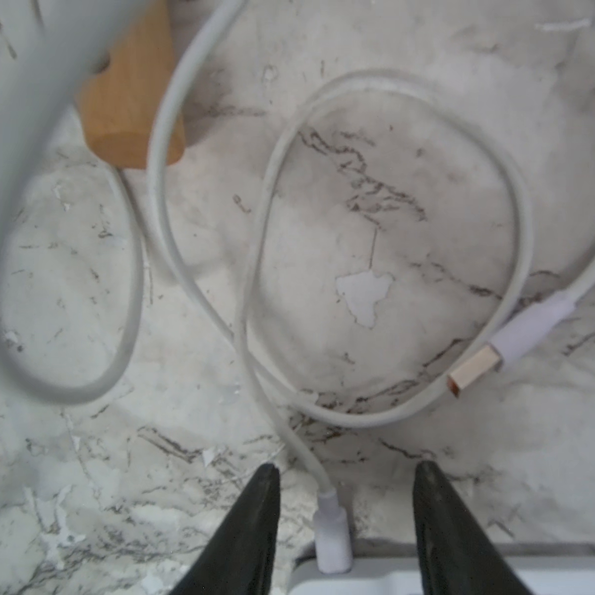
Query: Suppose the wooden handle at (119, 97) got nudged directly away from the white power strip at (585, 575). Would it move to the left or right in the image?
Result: left
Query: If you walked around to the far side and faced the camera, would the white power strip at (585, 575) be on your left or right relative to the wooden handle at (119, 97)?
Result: left
